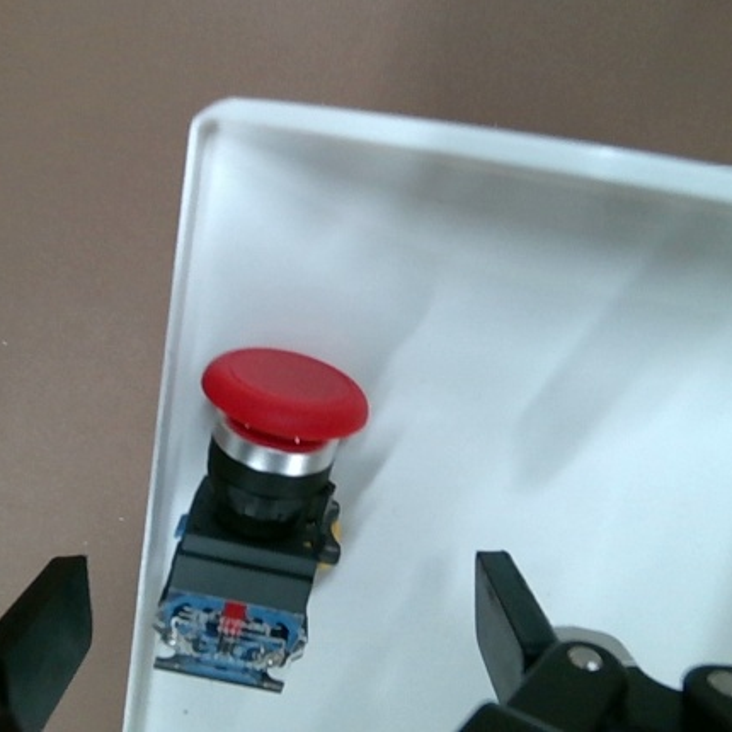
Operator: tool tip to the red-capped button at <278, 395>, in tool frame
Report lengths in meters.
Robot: Left by 0.004 m; up by 0.031 m; forward by 0.054 m
